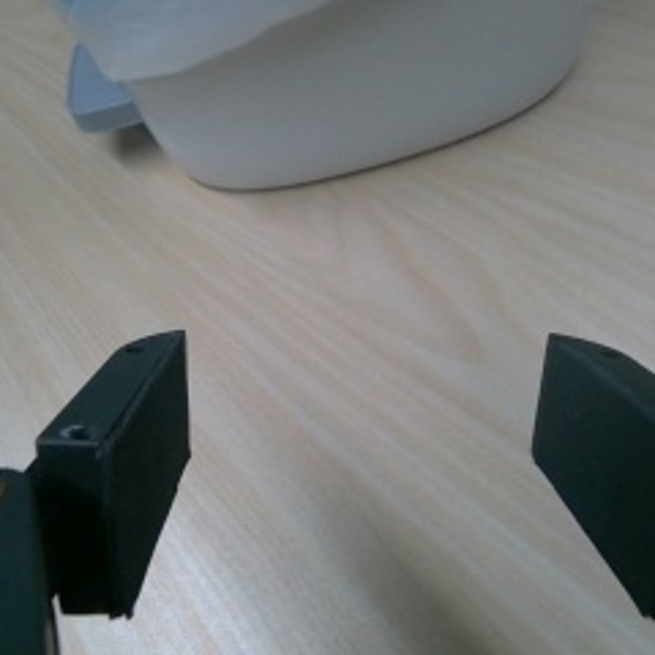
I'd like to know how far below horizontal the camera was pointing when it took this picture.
54°

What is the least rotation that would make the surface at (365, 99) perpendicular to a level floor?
1°

